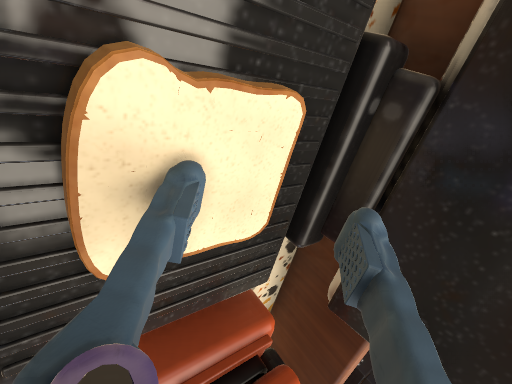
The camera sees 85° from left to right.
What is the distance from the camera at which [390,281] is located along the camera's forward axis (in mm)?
97

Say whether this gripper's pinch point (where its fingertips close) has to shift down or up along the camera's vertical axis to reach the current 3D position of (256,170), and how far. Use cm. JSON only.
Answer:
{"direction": "up", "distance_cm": 2.2}

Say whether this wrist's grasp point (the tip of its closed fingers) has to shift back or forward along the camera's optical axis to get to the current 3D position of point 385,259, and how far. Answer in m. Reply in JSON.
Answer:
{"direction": "back", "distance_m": 0.027}

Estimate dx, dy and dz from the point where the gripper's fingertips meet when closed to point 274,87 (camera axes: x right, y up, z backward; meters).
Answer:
(0.001, 0.061, -0.003)

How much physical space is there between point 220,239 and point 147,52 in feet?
0.359

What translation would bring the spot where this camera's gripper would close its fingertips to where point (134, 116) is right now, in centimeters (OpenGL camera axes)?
(-5.3, 3.7, 3.2)

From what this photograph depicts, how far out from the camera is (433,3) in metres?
0.237

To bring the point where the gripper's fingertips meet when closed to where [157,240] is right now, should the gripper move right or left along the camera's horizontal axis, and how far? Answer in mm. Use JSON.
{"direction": "left", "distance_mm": 39}

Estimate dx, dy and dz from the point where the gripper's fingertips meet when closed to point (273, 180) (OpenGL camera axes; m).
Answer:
(0.002, 0.017, -0.037)

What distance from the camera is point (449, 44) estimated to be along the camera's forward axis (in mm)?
232

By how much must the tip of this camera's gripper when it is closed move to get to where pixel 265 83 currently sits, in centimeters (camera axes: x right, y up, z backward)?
(-0.3, 6.5, -0.7)

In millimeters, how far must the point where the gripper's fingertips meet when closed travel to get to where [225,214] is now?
38

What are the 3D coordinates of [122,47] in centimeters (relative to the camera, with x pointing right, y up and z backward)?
(-4.4, 4.8, -9.3)

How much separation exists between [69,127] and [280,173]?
0.111 metres

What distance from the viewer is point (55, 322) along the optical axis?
152 millimetres

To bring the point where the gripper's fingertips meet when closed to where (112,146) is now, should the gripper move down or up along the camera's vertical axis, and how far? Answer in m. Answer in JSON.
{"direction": "up", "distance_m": 0.027}

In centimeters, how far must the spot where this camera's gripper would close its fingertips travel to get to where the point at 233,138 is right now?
4.0

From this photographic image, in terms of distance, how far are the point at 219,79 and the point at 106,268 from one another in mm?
101

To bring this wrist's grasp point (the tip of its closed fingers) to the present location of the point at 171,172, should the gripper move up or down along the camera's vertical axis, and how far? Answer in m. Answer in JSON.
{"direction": "up", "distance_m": 0.018}

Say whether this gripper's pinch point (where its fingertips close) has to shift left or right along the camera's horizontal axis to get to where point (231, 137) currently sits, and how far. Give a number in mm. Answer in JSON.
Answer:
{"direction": "left", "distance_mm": 20}
